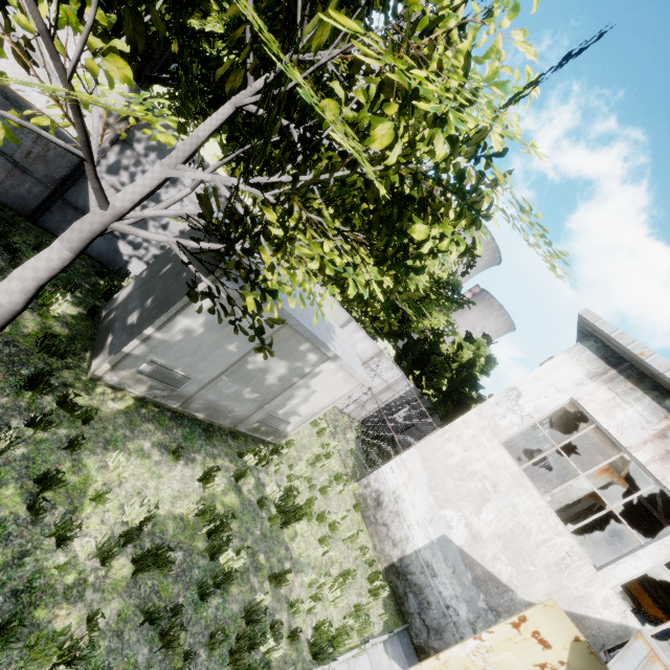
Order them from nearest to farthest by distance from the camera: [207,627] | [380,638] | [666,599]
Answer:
1. [207,627]
2. [380,638]
3. [666,599]

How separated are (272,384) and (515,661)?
27.1 ft

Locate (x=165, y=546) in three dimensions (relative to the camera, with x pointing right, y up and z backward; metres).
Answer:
(-2.72, -3.42, -5.40)

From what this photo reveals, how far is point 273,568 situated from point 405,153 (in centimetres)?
790

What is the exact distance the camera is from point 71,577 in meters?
4.18

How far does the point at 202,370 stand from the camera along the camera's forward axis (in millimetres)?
6887

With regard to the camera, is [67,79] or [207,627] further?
[207,627]

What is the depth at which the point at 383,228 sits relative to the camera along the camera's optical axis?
301 cm

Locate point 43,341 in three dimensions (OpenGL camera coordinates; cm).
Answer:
(-491, -11, -564)

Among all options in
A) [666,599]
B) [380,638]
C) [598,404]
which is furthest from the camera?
[666,599]

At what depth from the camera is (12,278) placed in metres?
3.96

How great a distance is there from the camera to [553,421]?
15461 millimetres

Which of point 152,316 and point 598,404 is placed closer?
point 152,316

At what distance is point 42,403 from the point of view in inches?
203

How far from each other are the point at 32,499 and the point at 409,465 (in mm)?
10404

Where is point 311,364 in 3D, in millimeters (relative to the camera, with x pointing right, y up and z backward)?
(-564, -715, -8023)

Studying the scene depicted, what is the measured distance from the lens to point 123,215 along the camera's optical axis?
13.0ft

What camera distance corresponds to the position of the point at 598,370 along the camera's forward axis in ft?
34.2

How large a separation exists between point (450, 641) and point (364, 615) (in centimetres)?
337

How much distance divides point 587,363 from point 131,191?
12.6 meters

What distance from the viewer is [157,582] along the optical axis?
195 inches

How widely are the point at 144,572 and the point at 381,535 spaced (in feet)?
27.9

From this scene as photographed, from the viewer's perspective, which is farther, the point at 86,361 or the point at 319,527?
the point at 319,527
